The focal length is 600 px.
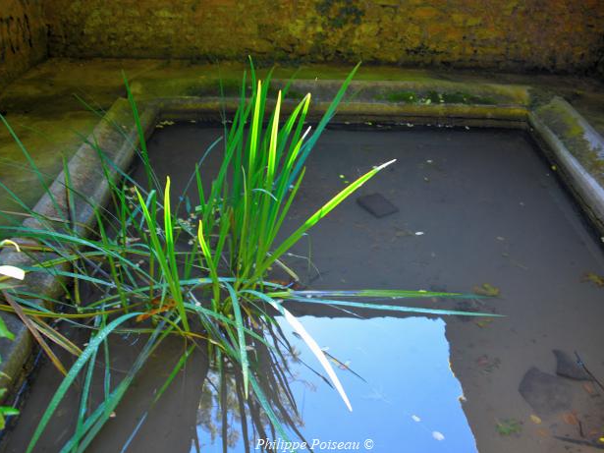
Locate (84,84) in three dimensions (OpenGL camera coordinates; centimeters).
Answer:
(-121, 79, -336)

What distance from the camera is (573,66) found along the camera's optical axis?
394 cm

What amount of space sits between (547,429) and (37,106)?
2705 mm

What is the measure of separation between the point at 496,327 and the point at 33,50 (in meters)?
2.99

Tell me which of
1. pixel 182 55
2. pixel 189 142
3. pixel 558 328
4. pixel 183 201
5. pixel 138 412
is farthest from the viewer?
pixel 182 55

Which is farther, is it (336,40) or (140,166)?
(336,40)

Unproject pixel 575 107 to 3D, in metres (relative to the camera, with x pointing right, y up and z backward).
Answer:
(1.57, 0.68, -3.42)

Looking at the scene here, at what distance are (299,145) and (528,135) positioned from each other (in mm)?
2273

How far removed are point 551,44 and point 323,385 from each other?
119 inches

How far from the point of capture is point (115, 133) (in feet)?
9.30

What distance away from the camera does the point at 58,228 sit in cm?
214

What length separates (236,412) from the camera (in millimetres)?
1814

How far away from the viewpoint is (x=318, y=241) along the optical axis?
8.25 feet

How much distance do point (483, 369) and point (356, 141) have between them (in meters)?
1.66

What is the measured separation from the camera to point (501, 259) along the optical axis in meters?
2.48

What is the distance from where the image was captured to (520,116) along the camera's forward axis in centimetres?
353

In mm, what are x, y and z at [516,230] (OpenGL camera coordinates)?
(961, -18, -2669)

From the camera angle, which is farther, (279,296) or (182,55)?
(182,55)

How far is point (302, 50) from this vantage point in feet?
12.6

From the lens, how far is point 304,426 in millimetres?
1766

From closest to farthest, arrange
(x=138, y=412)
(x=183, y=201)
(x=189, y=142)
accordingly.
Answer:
(x=138, y=412) < (x=183, y=201) < (x=189, y=142)

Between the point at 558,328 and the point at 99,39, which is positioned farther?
the point at 99,39

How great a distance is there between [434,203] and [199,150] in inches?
48.3
